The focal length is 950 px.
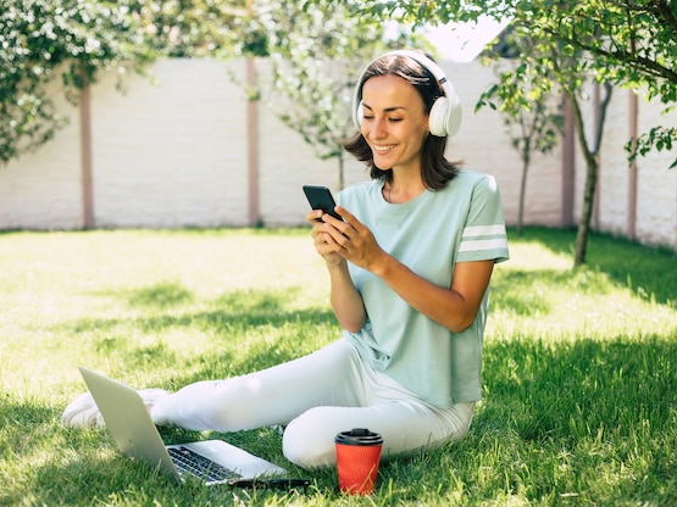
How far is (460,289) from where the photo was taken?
2625 mm

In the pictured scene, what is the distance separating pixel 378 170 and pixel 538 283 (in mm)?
3629

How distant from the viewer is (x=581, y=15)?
3517mm

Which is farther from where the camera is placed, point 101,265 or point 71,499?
point 101,265

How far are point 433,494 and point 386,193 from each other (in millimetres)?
954

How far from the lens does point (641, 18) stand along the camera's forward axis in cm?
339

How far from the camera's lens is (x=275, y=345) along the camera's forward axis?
4.34m

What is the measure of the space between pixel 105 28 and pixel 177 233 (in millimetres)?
2888

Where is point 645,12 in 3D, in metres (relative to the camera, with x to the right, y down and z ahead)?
(1.04, -0.82, 3.21)

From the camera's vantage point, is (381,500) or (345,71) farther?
(345,71)

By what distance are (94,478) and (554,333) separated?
2.60 m

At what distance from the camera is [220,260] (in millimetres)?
8030

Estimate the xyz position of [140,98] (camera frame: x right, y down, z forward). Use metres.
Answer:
(-2.45, -1.93, 11.86)

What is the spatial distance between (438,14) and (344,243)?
1.63m

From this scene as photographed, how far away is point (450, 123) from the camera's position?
259cm

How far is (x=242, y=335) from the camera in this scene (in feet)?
15.3

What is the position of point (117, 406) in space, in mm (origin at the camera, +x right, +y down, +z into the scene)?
(-597, 414, 2589)

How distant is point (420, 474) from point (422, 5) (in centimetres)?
194

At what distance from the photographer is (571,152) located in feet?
39.2

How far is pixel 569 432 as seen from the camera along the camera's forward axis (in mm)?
2966

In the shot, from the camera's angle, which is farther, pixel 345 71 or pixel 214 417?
pixel 345 71

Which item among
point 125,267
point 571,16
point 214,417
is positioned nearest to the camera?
point 214,417

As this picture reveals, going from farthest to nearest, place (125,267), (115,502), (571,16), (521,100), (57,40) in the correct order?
1. (57,40)
2. (125,267)
3. (521,100)
4. (571,16)
5. (115,502)
